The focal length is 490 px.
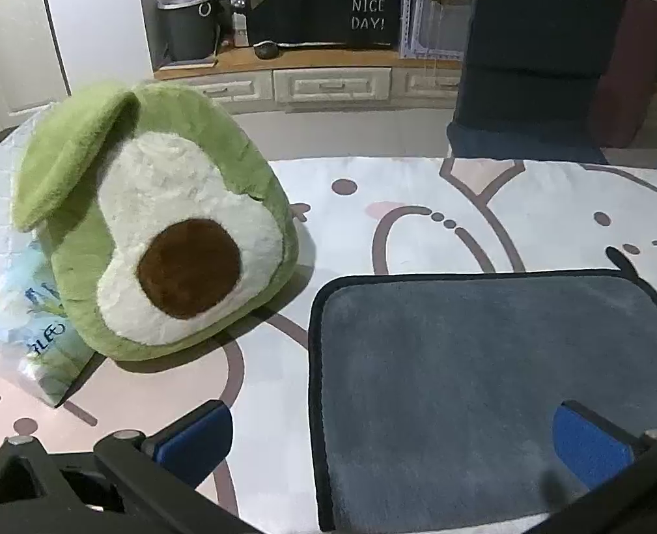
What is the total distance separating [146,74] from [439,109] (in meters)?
1.27

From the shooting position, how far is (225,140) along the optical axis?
1.044ft

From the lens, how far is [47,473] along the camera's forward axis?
76 mm

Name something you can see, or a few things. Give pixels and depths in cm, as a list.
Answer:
- grey-blue towel (498, 376): 31.0 cm
- green avocado plush (159, 232): 29.2 cm
- plastic bag (29, 331): 28.1 cm

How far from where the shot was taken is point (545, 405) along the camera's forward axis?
290 mm

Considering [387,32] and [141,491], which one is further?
[387,32]

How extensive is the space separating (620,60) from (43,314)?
1.95 metres

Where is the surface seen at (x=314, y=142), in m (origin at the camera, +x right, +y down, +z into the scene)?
(-0.062, -0.484, 1.854)

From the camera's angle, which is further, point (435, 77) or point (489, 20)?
point (435, 77)

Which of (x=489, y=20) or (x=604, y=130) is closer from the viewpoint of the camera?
(x=489, y=20)

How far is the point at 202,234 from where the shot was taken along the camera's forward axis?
0.995 ft

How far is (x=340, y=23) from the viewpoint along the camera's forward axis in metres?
1.80

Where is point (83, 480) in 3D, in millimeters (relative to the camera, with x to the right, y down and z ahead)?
(-53, 43, 86)

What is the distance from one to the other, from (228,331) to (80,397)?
12.6cm

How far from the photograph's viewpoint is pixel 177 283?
0.30m

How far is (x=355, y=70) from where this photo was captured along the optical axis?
6.133 ft

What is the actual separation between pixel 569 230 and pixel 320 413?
29.6 cm

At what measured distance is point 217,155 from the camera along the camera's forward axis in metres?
0.31
